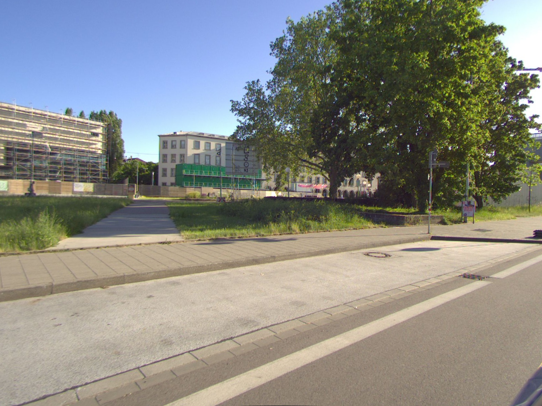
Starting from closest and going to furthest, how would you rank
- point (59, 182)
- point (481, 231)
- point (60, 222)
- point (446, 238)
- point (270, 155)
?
point (60, 222), point (446, 238), point (481, 231), point (270, 155), point (59, 182)

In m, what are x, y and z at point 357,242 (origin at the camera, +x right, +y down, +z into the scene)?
(2.64, 1.15, 10.18)

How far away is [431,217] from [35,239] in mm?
16238

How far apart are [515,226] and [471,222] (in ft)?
6.66

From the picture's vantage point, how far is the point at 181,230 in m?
10.5

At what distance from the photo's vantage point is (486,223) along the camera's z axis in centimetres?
1822

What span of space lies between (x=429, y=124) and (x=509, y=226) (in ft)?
22.4

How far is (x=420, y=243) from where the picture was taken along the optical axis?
37.0 feet

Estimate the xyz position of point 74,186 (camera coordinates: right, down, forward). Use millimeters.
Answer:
(-40415, -3324, 70424)

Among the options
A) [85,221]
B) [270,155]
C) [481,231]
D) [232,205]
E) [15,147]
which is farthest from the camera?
[15,147]

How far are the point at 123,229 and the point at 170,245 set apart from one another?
3141mm

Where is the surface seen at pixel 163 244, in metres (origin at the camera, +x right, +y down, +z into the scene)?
(-2.64, 0.99, 8.37)

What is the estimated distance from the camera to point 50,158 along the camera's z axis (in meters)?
80.3

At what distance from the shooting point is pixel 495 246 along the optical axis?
36.5 ft

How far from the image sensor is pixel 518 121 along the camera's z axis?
31064 mm

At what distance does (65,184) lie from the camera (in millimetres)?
69455

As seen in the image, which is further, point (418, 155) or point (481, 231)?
point (418, 155)

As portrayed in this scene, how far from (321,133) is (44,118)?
7820 cm

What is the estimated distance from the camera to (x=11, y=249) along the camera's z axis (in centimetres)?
691

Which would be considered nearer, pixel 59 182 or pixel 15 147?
pixel 59 182

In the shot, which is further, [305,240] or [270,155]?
[270,155]

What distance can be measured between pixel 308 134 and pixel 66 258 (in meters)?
28.3

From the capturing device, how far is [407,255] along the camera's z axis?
354 inches
